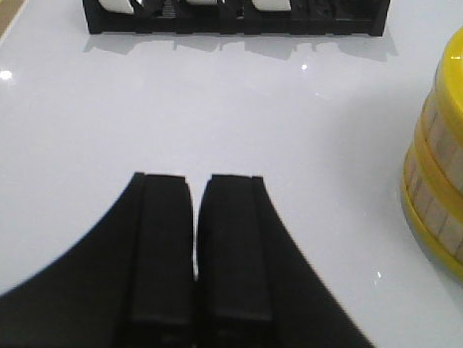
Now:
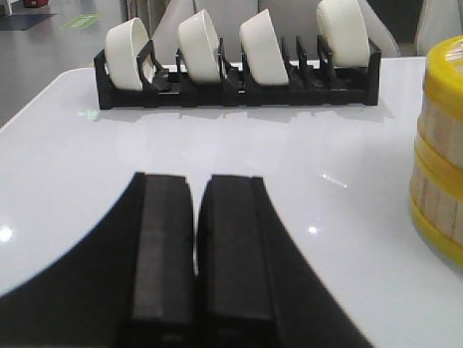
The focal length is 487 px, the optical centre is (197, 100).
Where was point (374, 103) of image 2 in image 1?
[379, 33]
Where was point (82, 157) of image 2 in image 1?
[74, 104]
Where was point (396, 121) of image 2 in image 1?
[400, 60]
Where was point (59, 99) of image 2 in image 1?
[44, 14]
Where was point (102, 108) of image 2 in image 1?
[91, 32]
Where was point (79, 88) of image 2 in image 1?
[64, 0]
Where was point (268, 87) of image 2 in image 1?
[268, 13]
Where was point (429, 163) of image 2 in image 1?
[427, 168]
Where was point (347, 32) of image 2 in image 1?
out of view
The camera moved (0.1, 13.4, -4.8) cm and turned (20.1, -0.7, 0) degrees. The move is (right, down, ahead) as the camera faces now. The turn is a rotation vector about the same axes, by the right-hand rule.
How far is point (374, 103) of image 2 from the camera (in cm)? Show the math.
In image 1: (379, 33)
Lens distortion: small
Without the rotation = (379, 33) rotated by (-20.1, 0.7, 0) degrees = (388, 206)
Shift in y = 206 − 103 = 103 px
Pixels from centre = 206 − 100 = 106 px
Depth = (focal length × move down − pixels from centre × move ahead) ÷ shift = (487 × 13.4 − 106 × (-4.8)) ÷ 103 = (6525.8 − (-508.8)) ÷ 103 = 7034.6 ÷ 103 = 68.3 cm
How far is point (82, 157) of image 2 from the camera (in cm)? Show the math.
In image 1: (74, 104)
Lens distortion: small
Without the rotation = (74, 104) rotated by (-20.1, 0.7, 0) degrees = (72, 282)
Shift in y = 282 − 157 = 125 px
Pixels from centre = 282 − 100 = 182 px
Depth = (focal length × move down − pixels from centre × move ahead) ÷ shift = (487 × 13.4 − 182 × (-4.8)) ÷ 125 = (6525.8 − (-873.6)) ÷ 125 = 7399.4 ÷ 125 = 59.2 cm
